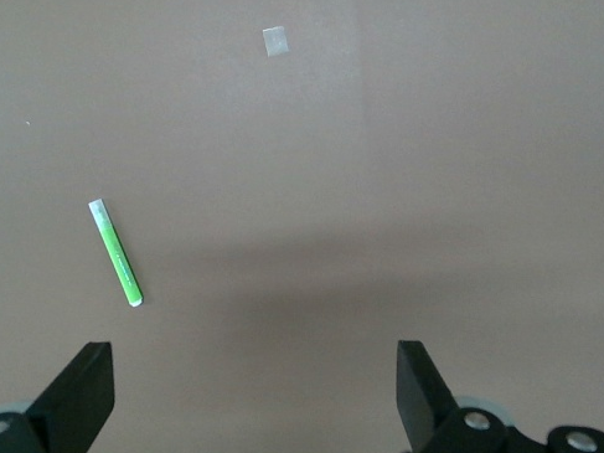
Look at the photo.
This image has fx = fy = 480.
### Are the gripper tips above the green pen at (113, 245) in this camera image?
no

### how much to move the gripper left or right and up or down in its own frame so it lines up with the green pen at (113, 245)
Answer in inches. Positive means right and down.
(-7.6, 2.4)

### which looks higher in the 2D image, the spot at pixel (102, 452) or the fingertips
the fingertips

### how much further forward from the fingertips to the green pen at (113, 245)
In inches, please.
15.4

